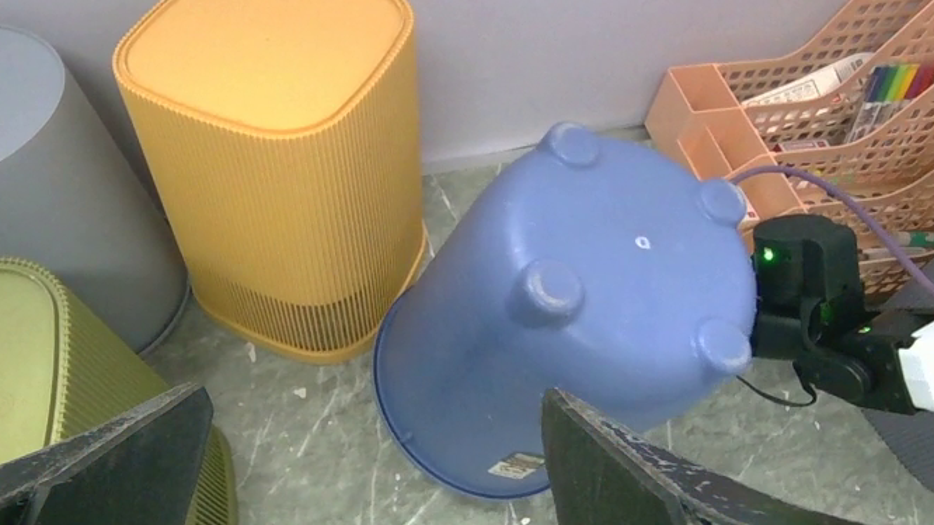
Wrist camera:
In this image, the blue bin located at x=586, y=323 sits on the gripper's right.
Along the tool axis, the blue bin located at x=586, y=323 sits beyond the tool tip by 11.5cm.
